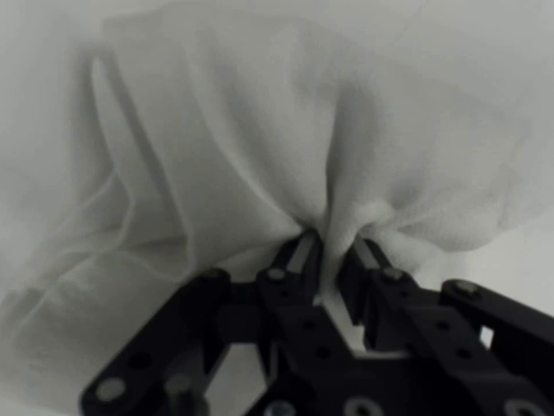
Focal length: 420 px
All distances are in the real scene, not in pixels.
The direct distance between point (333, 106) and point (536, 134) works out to 86 mm.
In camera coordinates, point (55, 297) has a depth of 144 mm.
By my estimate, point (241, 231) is 146 mm from the camera.
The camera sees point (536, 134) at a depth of 173 mm.
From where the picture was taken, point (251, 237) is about 147 mm away.
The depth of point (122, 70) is 137 mm.
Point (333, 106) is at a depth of 146 mm.
